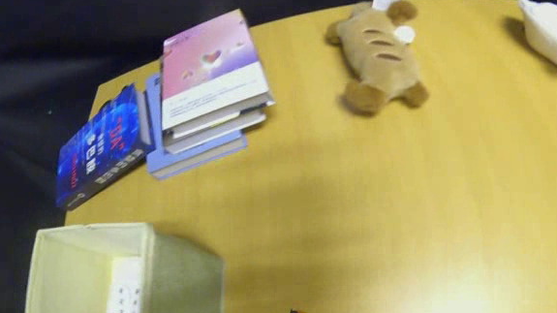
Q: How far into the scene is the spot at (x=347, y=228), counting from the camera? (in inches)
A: 14.8 inches.
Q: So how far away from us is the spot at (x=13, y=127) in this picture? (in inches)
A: 30.3 inches.
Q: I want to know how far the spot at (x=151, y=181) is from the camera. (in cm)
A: 51.2 centimeters.
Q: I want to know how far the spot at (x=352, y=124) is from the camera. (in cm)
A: 44.5 centimeters.
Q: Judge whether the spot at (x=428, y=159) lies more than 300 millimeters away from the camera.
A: Yes.
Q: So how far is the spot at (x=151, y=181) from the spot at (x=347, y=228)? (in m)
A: 0.336 meters.
